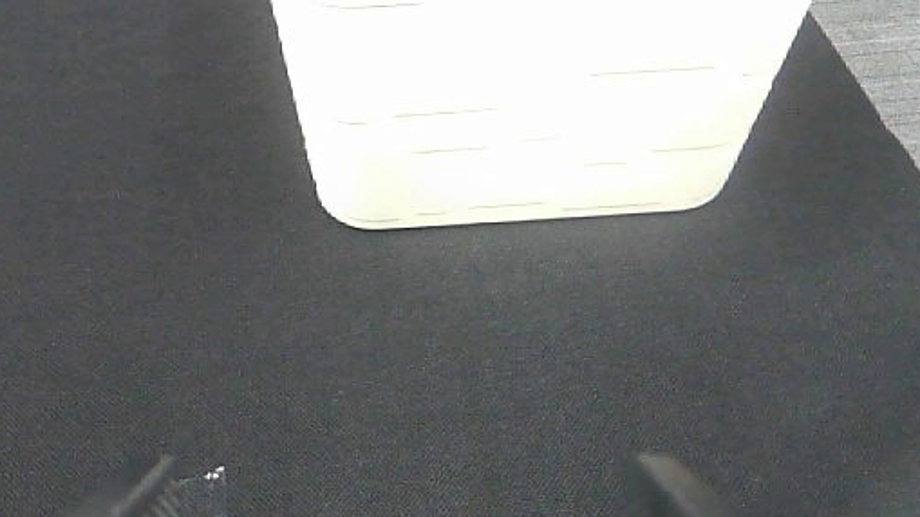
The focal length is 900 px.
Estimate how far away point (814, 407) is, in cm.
39.1
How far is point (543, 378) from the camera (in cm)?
40.2
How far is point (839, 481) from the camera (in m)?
0.37
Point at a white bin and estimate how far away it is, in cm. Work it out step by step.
Pixel: (541, 65)
Edge pixels: (284, 56), (785, 56)
Size in the image = 785 − 284 = 501 px
Actual size ≈ 20.8 cm
Distance from the camera = focal length × actual size / size in the image = 900 × 20.8 / 501 = 37.4 cm
